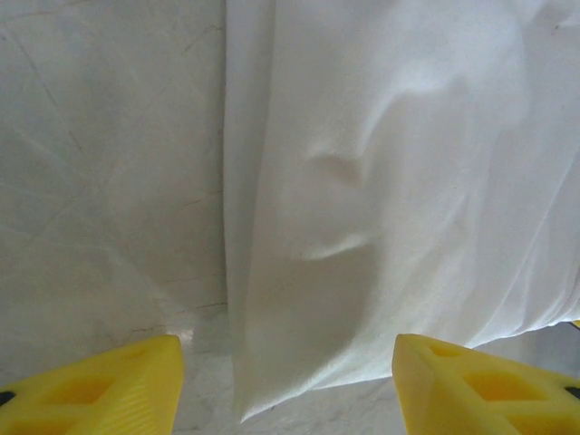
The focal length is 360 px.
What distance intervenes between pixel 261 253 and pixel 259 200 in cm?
1.5

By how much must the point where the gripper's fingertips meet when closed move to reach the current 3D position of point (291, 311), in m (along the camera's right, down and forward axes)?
(0.001, -0.007, 0.016)

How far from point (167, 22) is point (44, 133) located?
0.037 m

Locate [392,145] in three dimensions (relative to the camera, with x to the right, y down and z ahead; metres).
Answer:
(0.034, -0.023, 0.113)

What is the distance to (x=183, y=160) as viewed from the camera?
91mm

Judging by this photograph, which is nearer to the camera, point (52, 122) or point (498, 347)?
point (52, 122)

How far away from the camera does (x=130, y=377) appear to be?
0.068 meters

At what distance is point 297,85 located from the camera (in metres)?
0.095

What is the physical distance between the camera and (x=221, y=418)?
0.378ft

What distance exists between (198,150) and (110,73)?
2.6cm

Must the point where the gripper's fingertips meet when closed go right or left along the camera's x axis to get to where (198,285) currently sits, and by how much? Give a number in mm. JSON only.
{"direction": "left", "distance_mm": 25}

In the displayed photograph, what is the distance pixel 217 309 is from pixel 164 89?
62 mm

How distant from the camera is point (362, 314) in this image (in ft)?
0.377

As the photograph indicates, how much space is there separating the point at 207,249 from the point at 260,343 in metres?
0.032

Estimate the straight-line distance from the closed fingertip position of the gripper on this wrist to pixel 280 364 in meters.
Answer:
0.015

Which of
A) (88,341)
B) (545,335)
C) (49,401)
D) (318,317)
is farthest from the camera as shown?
(545,335)

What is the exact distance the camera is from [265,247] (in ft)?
0.335

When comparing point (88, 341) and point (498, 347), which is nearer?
point (88, 341)

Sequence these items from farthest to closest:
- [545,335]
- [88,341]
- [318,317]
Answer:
[545,335] > [318,317] > [88,341]

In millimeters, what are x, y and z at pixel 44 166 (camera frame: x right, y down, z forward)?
(-51, -11, 75)

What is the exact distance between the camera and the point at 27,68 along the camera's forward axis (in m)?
0.070

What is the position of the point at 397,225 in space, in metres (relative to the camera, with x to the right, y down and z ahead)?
(0.037, 0.002, 0.118)

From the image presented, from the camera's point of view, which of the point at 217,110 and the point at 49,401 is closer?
the point at 49,401

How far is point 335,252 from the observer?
0.110 meters

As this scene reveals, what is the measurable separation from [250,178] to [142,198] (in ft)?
0.093

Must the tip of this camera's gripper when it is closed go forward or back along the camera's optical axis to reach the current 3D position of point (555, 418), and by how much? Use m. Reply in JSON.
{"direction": "back", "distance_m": 0.035}

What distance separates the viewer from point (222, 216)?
100mm
